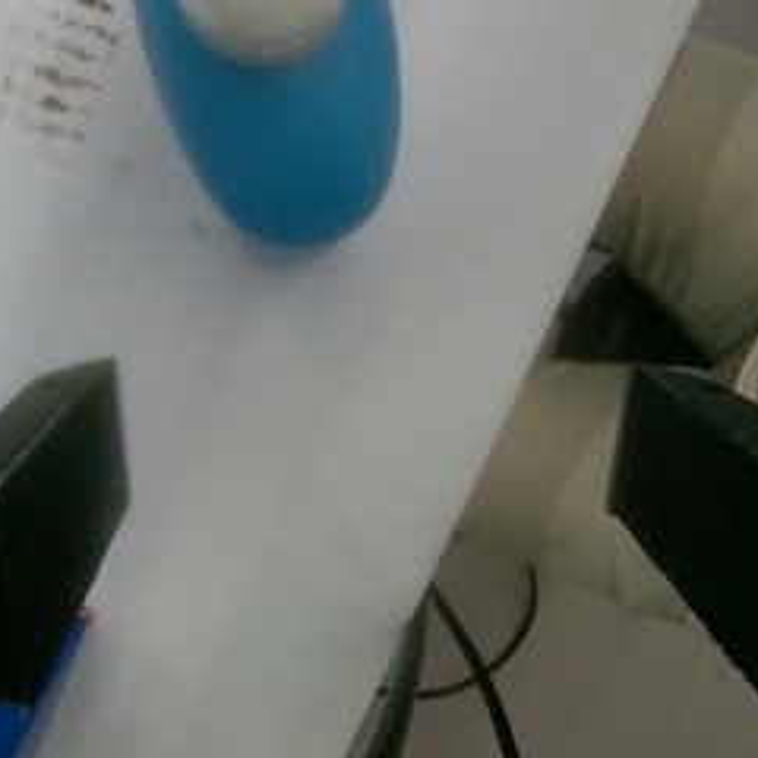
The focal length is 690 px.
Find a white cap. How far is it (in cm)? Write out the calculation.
Pixel: (260, 33)
Opposite edges: (197, 33), (326, 33)
Size in pixels = 326 - 197 = 129 px
True size ≈ 2.2 cm
Distance from the camera = focal length * true size / size in pixels = 690 * 2.2 / 129 = 11.8 cm
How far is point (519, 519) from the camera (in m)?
0.46
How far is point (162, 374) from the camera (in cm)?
31.0
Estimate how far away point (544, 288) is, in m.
0.31
